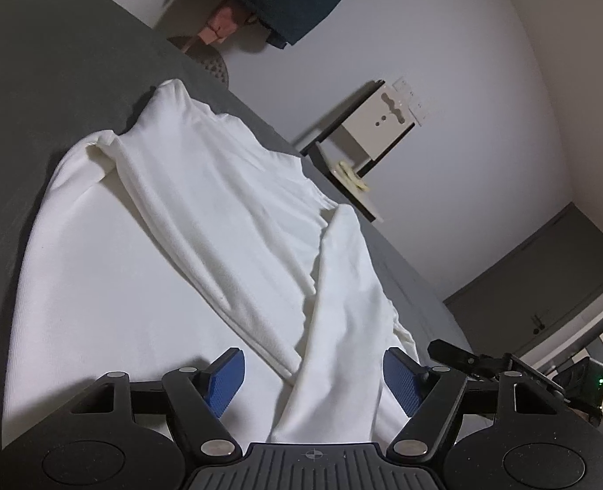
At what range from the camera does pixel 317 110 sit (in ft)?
5.765

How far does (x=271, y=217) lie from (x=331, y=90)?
161.1cm

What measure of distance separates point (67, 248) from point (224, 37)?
4.540ft

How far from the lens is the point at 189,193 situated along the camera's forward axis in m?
0.239

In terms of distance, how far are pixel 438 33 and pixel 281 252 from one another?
1904mm

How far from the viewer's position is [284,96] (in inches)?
65.97

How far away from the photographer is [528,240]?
109.66 inches

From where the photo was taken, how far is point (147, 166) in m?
0.208

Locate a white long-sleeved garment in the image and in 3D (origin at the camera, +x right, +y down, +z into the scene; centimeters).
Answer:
[147,251], at (-8.9, 0.2, 17.9)

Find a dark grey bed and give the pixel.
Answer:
[41,84]

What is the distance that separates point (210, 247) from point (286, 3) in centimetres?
128.4

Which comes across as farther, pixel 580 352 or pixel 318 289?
pixel 580 352

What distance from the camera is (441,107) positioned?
1828mm

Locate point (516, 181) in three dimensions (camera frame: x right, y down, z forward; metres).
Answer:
(1.751, -0.564, 2.297)

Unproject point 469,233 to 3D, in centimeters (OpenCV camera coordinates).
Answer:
(141.7, -12.5, 256.9)

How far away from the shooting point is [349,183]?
65.54 inches

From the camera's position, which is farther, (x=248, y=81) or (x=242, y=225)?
(x=248, y=81)

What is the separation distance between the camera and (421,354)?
0.474 meters

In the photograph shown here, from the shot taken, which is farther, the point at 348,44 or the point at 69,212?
the point at 348,44
